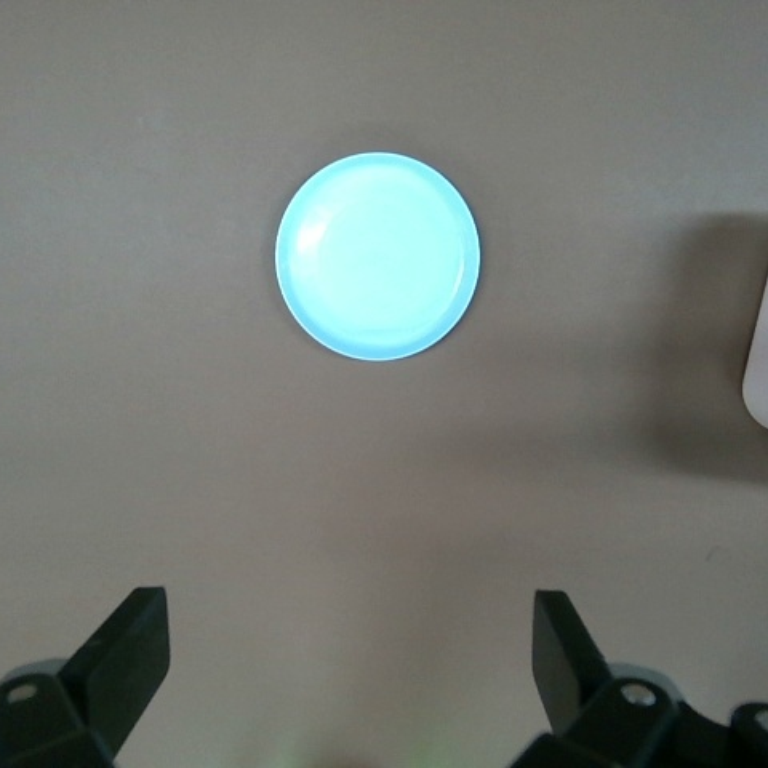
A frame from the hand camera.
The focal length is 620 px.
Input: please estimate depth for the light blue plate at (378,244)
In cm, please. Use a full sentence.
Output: The light blue plate at (378,244) has a depth from the camera of 57.6 centimetres.
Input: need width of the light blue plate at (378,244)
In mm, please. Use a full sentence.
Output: The estimated width of the light blue plate at (378,244) is 186 millimetres.
